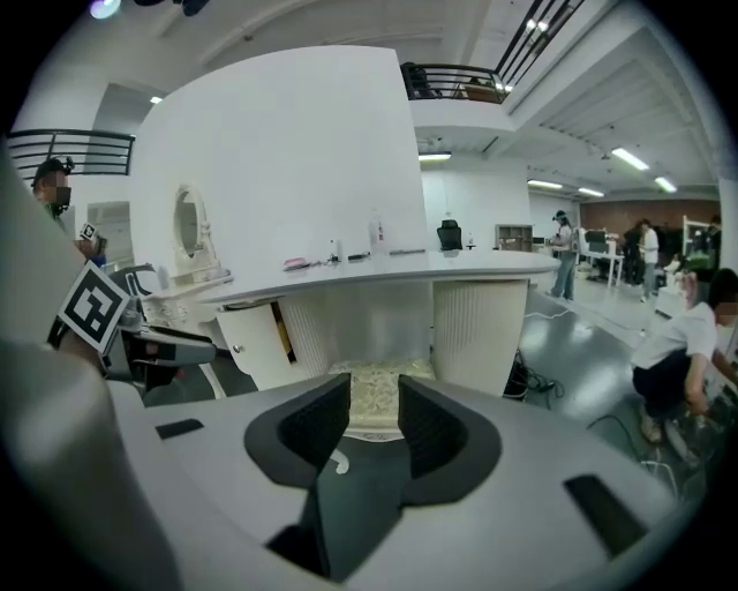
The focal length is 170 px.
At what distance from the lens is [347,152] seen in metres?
0.70

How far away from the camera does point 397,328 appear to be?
913 millimetres

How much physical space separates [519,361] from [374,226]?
100.8 cm

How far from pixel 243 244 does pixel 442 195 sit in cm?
342.5

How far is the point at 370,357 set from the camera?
99.2cm

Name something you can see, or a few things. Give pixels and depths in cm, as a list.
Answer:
- stool (378,394): 42.0 cm

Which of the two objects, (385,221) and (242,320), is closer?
(242,320)

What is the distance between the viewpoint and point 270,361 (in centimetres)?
45.7

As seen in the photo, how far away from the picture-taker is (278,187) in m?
0.79

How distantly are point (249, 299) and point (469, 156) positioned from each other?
426.9 cm

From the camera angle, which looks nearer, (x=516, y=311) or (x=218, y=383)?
(x=516, y=311)

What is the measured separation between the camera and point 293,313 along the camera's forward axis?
0.49 m

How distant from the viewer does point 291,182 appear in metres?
0.78

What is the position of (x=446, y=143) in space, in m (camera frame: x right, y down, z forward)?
(1.379, -2.666, 2.433)

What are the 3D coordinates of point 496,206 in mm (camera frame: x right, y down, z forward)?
(2595, -1759, 2917)

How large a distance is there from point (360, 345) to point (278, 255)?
27.19 inches

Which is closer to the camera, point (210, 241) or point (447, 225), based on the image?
point (210, 241)

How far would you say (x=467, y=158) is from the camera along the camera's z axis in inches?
107.38
